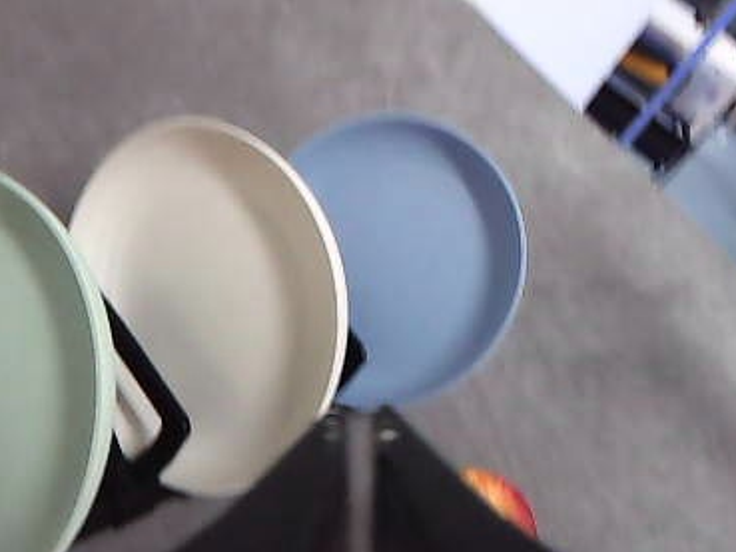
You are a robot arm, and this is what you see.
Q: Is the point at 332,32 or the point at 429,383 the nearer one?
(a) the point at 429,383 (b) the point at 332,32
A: (a)
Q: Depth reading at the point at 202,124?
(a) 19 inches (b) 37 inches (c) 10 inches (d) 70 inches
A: (a)
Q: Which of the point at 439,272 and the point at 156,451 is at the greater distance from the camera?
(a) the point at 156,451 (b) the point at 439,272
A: (b)
